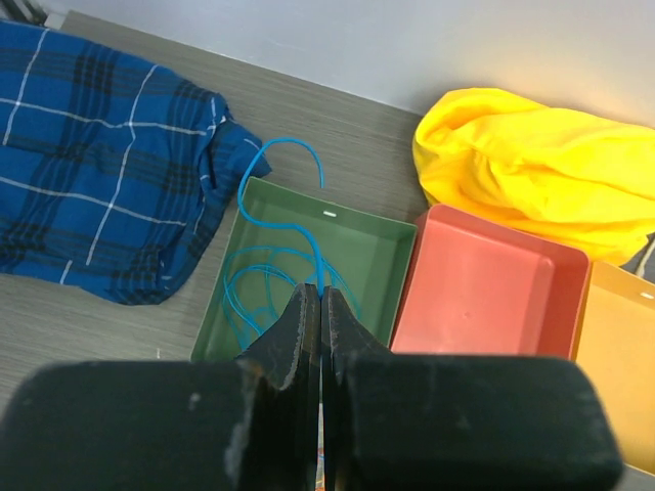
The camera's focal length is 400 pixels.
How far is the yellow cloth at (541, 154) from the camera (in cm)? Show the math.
Physical span ~ 12.7 cm
Edge pixels: (522, 229), (553, 109)
Span in pixels = sqrt((553 - 522)**2 + (229 - 109)**2) = 124 px
Depth = focal length * physical span / span in pixels = 400 * 12.7 / 124 = 41.0 cm
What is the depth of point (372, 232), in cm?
47.0
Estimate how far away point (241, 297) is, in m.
0.443
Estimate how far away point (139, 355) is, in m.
0.418
